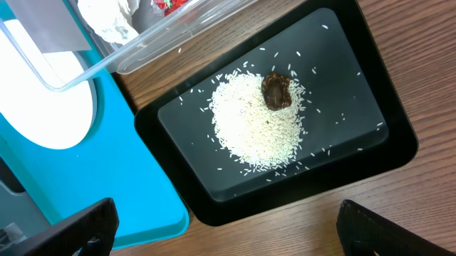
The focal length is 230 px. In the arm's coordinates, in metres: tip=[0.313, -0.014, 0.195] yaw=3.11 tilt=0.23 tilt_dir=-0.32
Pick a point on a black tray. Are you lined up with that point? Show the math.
Black tray: at (225, 195)
Going straight down, the gripper lands at: (263, 99)
Gap right in the image ≈ -0.047 m
Gap up in the image ≈ -0.151 m
Image right, in the arm's axes = (cos(yaw), sin(yaw)) = (cos(3.11), sin(3.11)) = (-1.000, 0.032)
Image up, in the arm's axes = (-sin(yaw), cos(yaw)) = (-0.032, -1.000)
Move = gap right × image right + gap up × image up = -0.047 × (-1.000, 0.032) + (-0.151) × (-0.032, -1.000) = (0.052, 0.149) m
New position = tip + move = (0.313, -0.014) + (0.052, 0.149) = (0.365, 0.135) m
Length of the move = √(0.052² + 0.149²) = 0.158 m
Lined up (within 0.02 m)? 0.158 ≥ 0.02, so no
